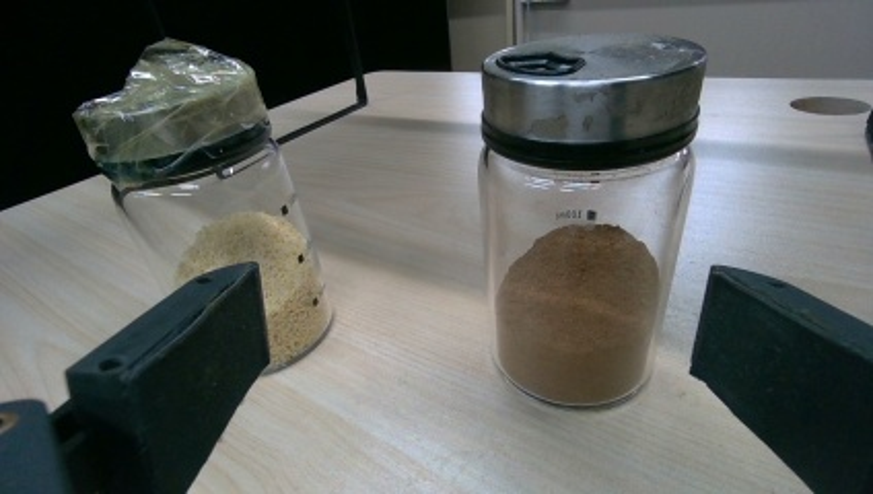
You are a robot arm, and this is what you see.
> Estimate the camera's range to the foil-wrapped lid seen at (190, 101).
Roughly 130 mm
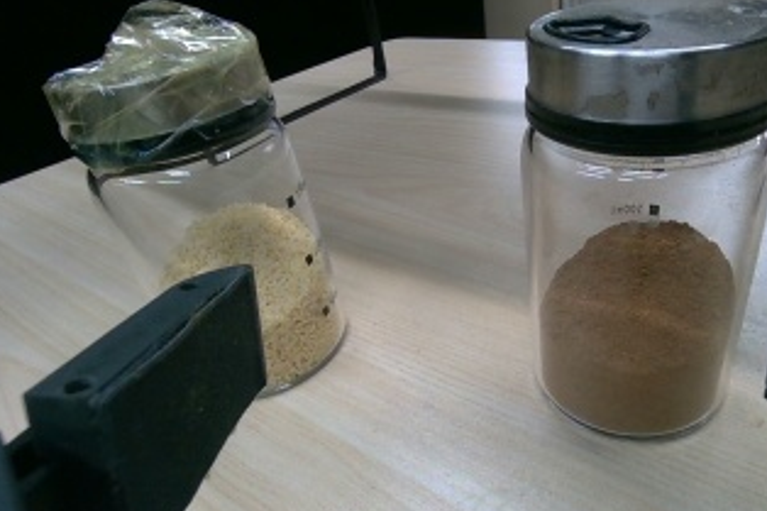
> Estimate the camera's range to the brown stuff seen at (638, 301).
Roughly 124 mm
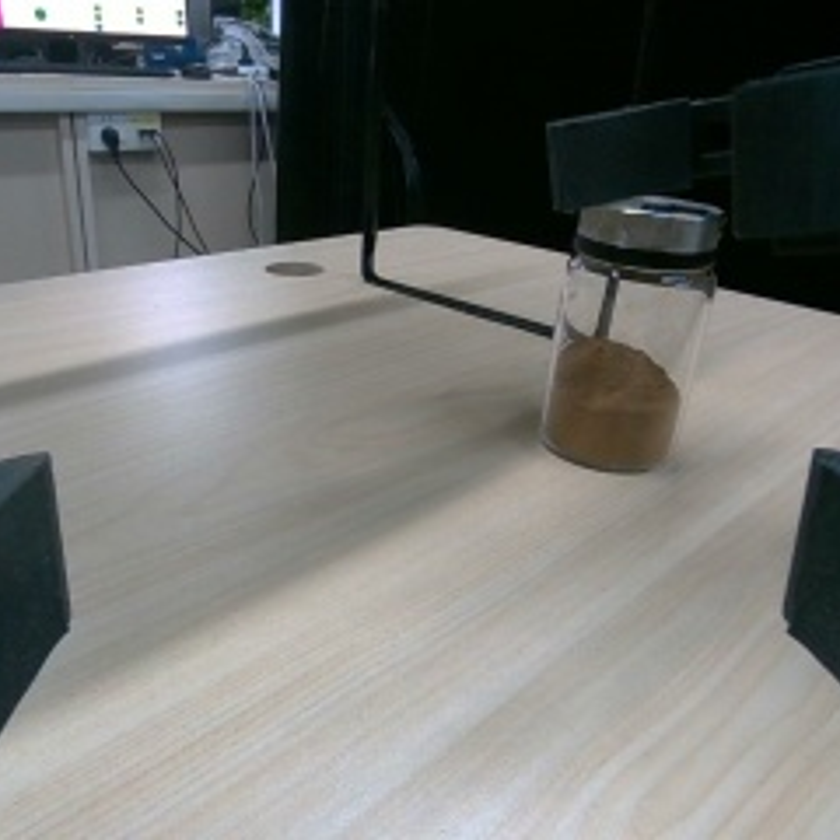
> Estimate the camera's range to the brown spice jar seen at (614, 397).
Roughly 311 mm
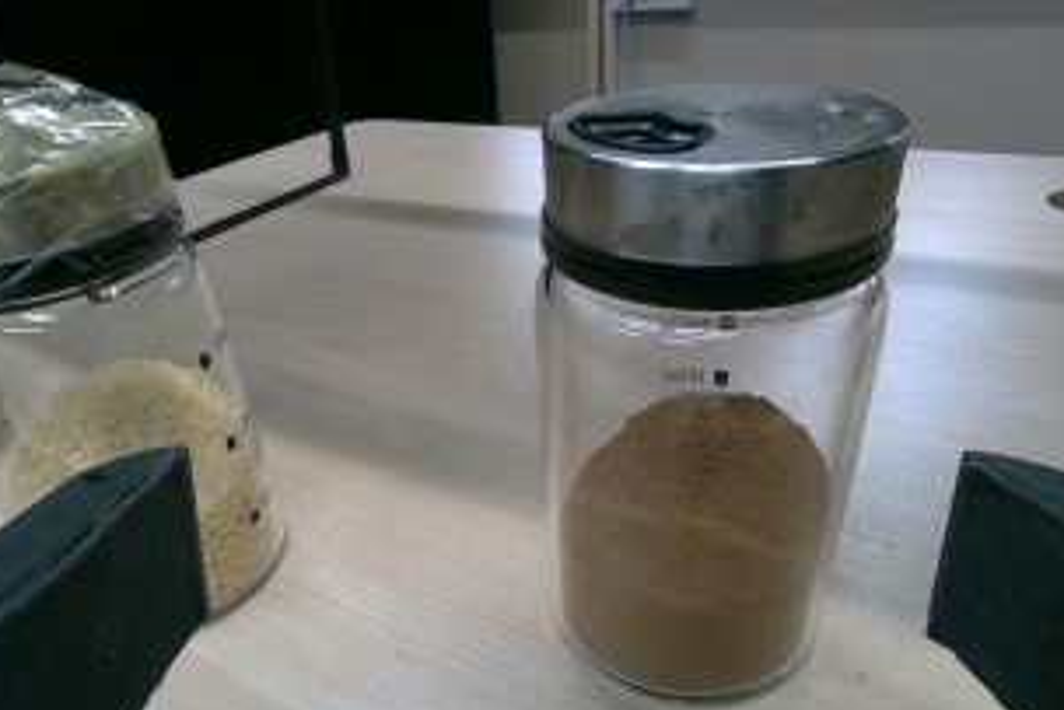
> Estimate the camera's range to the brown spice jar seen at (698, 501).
Roughly 126 mm
